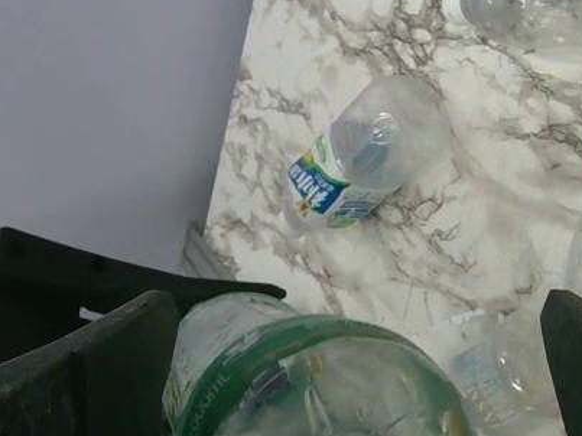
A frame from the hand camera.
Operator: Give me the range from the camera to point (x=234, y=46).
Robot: 80.6 centimetres
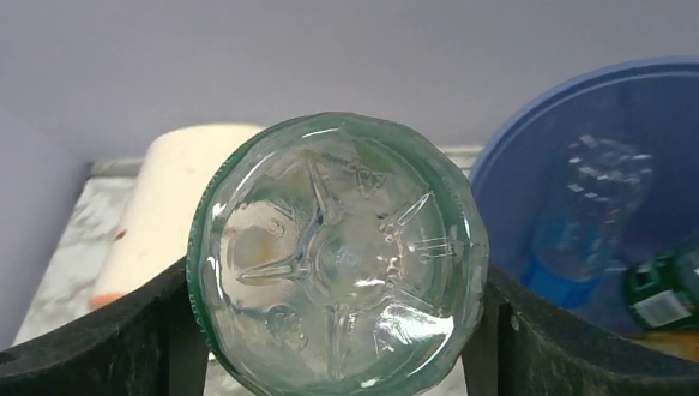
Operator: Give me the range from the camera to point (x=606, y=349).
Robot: 7.5 centimetres
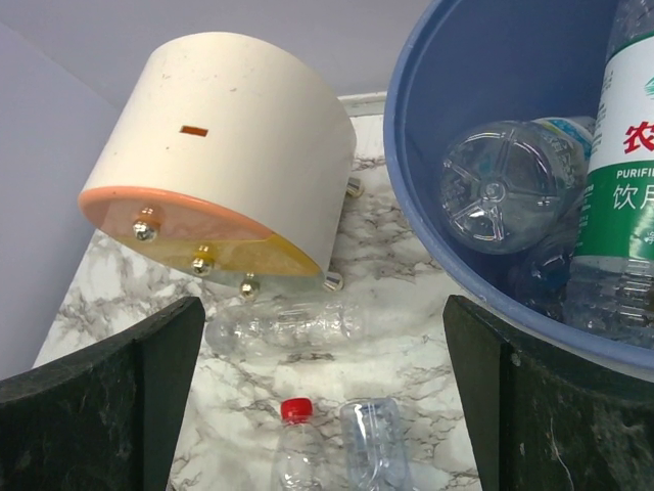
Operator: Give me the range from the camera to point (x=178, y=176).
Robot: 33.9 centimetres
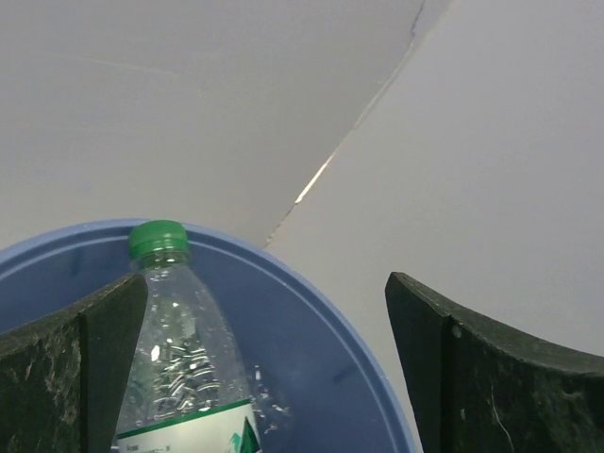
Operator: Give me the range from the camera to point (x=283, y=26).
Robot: 34.3 centimetres
